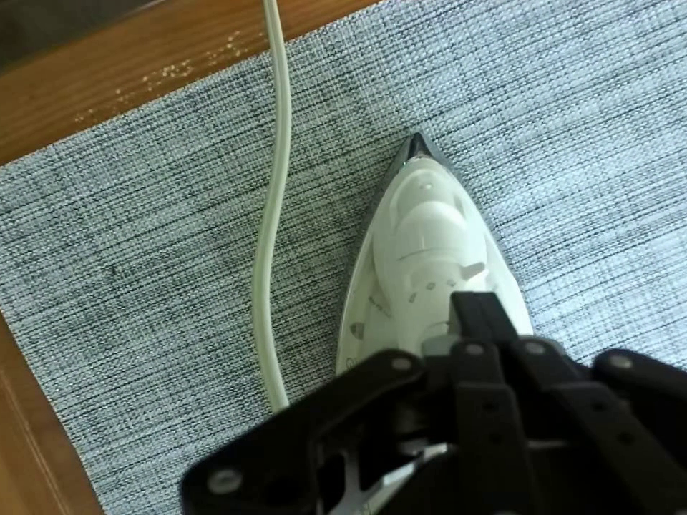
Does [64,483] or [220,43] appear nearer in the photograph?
[220,43]

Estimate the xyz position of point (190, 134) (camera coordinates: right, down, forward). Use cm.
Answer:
(-8.4, -6.9, 29.9)

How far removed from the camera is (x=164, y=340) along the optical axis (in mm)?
315

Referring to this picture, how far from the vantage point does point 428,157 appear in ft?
0.891

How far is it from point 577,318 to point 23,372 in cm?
32.6

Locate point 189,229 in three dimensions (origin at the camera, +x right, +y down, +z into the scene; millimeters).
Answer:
(-87, -16, 306)

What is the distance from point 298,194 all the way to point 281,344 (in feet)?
0.288

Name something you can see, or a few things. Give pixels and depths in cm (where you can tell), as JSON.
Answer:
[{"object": "iron", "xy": [425, 236], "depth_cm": 23.3}, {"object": "small lever", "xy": [474, 270]}]

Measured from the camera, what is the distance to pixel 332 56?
286 mm

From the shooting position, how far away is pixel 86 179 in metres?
0.307

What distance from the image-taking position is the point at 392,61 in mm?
284

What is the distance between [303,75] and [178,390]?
195 mm

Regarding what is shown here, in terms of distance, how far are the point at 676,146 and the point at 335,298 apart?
208 millimetres

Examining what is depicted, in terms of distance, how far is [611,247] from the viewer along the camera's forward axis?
0.939ft

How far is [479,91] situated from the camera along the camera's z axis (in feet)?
0.926

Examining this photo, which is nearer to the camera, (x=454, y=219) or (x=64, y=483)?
(x=454, y=219)

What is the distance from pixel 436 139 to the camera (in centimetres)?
28.8

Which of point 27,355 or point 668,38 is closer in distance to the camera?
point 668,38
